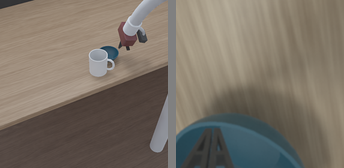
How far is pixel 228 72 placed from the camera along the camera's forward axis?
0.519 ft

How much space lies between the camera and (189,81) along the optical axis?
0.17 m

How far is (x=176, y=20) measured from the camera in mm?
145

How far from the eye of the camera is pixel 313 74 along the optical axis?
5.69 inches

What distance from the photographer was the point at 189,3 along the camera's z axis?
0.14 metres

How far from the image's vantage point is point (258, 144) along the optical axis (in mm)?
182

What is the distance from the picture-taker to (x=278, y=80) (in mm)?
152

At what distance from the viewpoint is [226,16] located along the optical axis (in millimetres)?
136

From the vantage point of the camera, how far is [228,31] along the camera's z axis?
0.462ft
